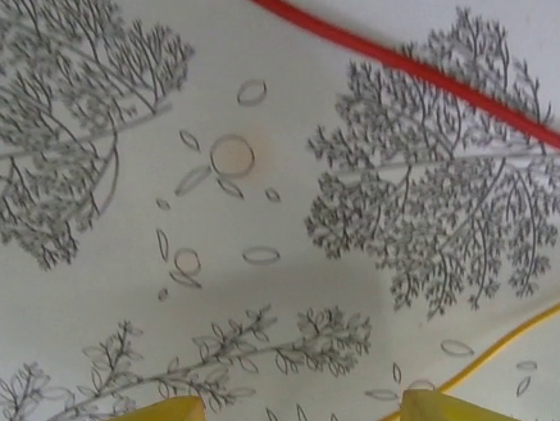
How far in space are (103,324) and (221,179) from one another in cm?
4.5

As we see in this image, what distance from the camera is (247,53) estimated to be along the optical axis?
10.2 centimetres

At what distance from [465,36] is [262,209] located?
0.055 metres

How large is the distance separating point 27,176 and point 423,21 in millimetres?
89

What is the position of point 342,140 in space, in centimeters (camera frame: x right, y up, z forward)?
(1.3, 1.5, 10.6)

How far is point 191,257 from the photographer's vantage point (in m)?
0.112

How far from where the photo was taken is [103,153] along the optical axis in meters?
0.108

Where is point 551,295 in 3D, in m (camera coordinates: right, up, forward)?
(0.063, -0.020, 0.112)

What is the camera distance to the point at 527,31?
0.100 m

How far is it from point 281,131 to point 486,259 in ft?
0.177

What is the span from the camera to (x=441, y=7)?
3.92 inches

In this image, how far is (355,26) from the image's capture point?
101 millimetres

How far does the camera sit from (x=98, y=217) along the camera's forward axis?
0.364 ft

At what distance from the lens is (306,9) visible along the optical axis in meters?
0.100

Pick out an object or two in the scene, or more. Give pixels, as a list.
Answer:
- thin yellow wire (518, 330)
- red wire (429, 72)
